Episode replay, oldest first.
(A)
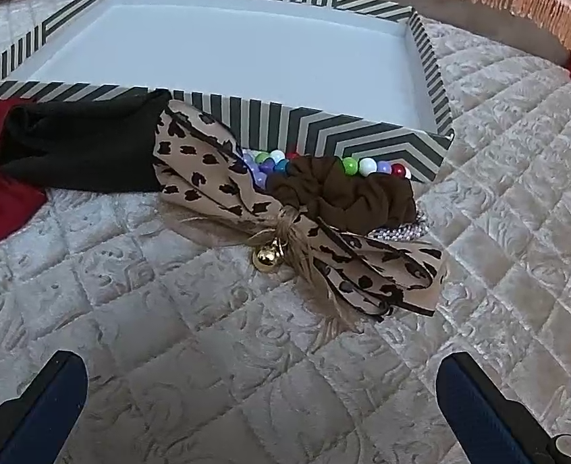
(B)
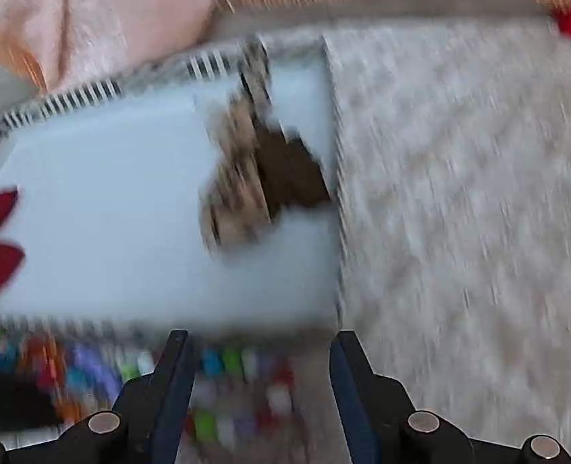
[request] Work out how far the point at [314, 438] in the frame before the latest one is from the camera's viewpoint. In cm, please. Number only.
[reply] 14.0
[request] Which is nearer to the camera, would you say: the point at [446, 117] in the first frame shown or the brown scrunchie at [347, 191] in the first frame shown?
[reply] brown scrunchie at [347, 191] in the first frame shown
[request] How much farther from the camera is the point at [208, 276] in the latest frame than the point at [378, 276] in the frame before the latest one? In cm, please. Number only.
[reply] 5.9
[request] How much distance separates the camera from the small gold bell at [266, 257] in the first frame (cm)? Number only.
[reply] 18.4
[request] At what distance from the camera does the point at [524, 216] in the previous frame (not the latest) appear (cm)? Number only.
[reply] 23.4
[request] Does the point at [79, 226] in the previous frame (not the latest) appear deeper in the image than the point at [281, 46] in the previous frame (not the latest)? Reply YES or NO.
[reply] NO
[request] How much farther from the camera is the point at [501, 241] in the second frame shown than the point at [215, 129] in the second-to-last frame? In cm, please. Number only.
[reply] 2.7
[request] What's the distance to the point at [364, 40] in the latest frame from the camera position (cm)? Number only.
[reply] 34.9
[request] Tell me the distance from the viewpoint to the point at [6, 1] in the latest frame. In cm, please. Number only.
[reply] 33.1
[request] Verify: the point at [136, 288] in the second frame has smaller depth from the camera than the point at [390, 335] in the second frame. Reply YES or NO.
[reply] NO
